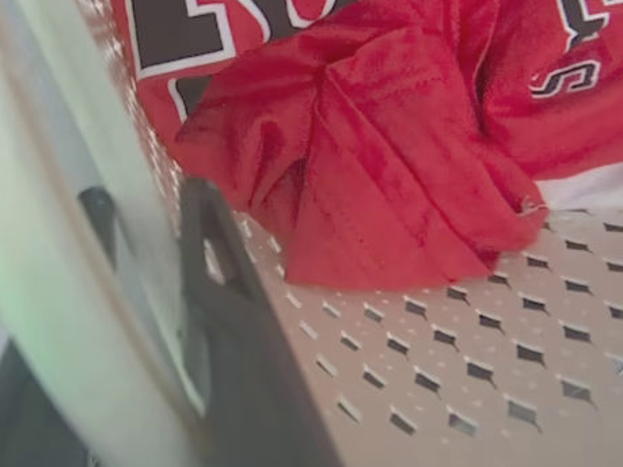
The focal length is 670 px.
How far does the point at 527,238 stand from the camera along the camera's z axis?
0.241 meters

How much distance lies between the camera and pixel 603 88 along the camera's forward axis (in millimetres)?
241

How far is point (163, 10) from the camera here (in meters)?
0.196

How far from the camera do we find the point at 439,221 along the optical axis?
236 mm

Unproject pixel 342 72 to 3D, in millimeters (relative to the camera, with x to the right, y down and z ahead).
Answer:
(10, -54, 225)

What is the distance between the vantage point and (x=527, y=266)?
238mm

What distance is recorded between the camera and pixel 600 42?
0.240m

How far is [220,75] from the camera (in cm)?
21.7

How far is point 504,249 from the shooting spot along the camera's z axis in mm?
243

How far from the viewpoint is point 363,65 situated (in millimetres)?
225
